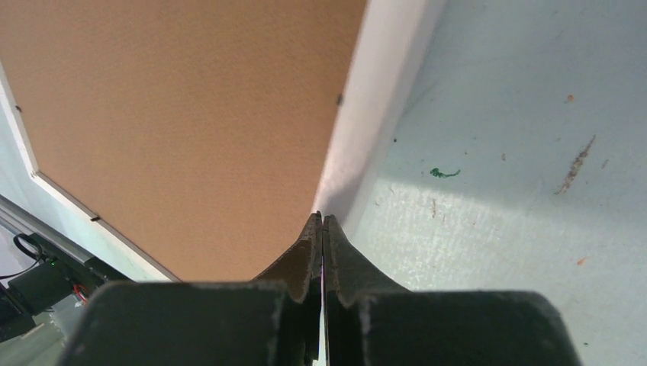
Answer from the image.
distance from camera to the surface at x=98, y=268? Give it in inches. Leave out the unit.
17.4
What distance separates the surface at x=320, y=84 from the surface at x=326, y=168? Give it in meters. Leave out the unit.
0.037
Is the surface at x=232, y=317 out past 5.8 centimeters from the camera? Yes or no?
no
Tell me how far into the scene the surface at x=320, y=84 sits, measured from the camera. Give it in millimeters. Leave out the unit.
136
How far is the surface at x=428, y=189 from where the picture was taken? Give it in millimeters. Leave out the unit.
150
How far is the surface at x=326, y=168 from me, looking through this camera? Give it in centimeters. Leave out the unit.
15.0
